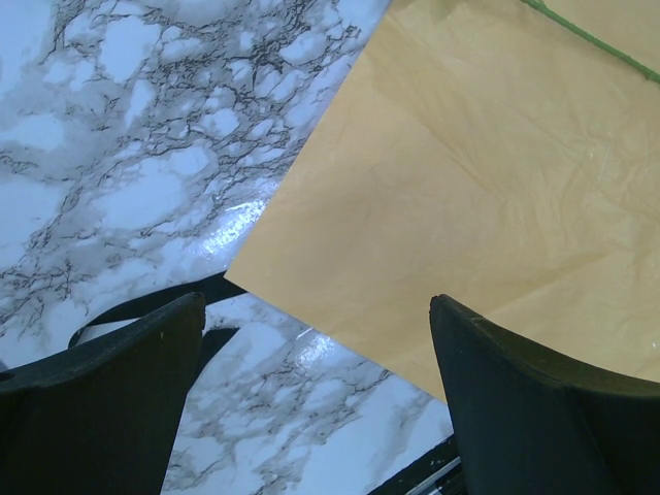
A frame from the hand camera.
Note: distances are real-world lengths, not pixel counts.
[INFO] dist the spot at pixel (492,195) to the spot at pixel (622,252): 13.7 centimetres
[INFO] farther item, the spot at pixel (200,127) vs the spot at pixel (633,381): the spot at pixel (200,127)
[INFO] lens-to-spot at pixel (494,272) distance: 36.7 centimetres
